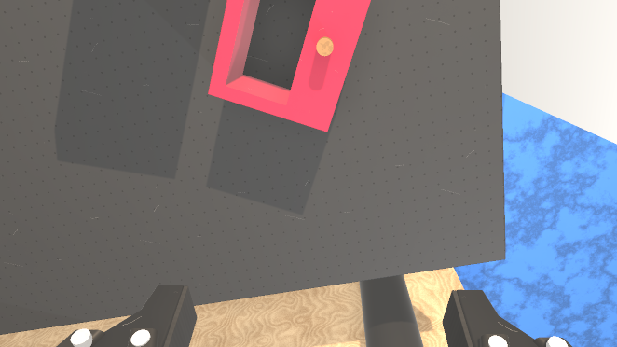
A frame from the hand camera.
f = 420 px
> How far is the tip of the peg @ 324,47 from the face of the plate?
1.9cm
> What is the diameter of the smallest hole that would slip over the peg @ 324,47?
1.3cm
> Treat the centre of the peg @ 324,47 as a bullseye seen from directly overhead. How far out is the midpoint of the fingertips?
5.8cm
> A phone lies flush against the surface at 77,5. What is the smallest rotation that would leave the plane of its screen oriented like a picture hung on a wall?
90 deg
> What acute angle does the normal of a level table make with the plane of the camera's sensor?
70 deg
